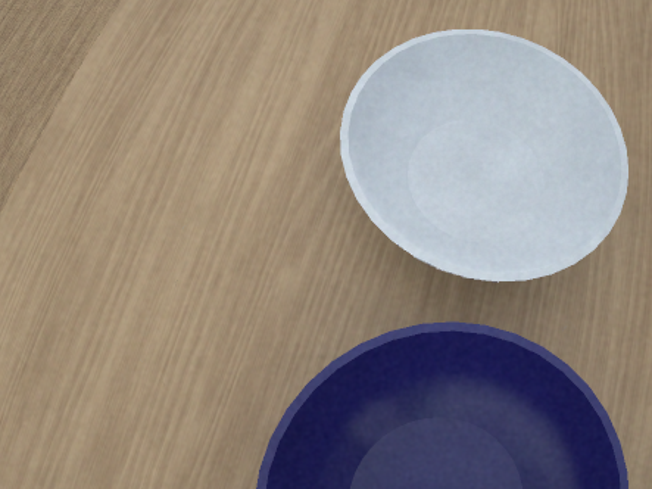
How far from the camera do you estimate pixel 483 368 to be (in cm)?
18.9

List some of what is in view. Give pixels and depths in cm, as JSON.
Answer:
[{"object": "bowl", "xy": [437, 480], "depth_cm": 18.9}]

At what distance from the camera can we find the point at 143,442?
20.6 cm

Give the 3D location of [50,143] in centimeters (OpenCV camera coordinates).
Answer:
(-13.9, -5.2, 26.4)

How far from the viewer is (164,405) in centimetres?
21.1

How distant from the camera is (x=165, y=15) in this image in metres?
0.291

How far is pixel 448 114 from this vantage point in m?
0.244

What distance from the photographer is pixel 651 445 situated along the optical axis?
0.190 meters

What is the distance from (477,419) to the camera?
0.641ft

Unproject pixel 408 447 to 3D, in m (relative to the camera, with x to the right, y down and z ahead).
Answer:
(0.030, 0.072, 0.195)

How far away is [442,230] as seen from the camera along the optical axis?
226mm
